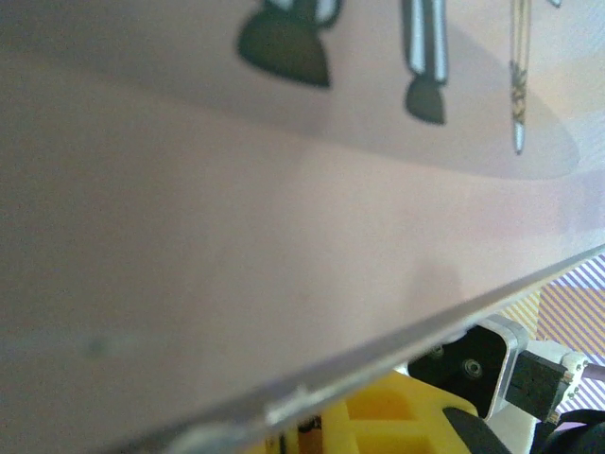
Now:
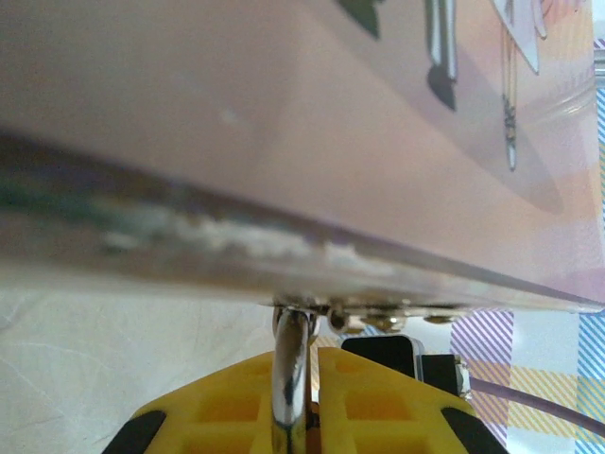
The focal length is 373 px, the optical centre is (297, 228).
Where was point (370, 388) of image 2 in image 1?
moved
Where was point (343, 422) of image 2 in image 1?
on the gripper
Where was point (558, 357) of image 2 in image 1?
out of view
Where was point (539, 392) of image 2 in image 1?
out of view
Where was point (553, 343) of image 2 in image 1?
out of view
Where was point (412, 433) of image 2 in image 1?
on the gripper
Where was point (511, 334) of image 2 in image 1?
out of view
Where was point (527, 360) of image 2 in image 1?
out of view
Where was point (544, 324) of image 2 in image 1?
out of view
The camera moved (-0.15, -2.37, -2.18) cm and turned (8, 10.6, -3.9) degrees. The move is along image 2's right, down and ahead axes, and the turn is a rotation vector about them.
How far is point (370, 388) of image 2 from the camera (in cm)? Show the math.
Same point in image 1: it moved, so can't triangulate
Depth ≈ 7.0 cm
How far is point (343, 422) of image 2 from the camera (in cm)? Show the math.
Same point in image 1: it moves with the camera, so can't triangulate
Depth ≈ 5.9 cm
